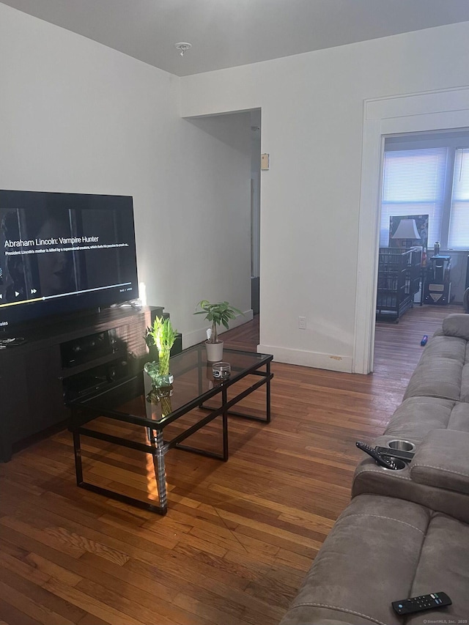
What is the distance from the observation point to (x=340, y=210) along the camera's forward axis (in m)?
3.90

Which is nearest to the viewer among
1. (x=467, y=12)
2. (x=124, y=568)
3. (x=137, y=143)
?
(x=124, y=568)

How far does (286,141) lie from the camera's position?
404 cm

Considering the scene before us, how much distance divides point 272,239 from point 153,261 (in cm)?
109

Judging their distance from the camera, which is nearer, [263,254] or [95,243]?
[95,243]

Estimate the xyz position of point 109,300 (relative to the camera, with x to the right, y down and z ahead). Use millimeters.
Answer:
(-933, -93, 3529)

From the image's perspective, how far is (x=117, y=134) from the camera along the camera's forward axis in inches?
147

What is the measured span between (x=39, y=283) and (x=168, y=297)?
64.1 inches

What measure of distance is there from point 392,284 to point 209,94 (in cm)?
326

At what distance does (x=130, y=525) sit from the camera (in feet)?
6.80

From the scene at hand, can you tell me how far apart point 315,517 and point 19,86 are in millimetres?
2993

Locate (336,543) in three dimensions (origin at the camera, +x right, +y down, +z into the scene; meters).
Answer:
(0.27, 0.62, 1.27)

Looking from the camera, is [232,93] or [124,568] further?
[232,93]

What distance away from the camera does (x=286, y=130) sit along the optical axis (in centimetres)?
403

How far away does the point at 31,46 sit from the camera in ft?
9.84

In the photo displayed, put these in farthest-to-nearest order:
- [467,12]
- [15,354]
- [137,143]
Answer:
[137,143] → [467,12] → [15,354]

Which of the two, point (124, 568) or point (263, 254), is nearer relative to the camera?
point (124, 568)

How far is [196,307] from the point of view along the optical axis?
4926 mm

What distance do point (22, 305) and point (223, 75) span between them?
8.93 feet

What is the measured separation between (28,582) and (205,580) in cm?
65

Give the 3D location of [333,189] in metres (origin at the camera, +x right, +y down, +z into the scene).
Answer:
(0.82, -1.02, 3.90)

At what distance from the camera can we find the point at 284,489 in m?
2.33

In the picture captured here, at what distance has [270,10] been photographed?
2.97 m
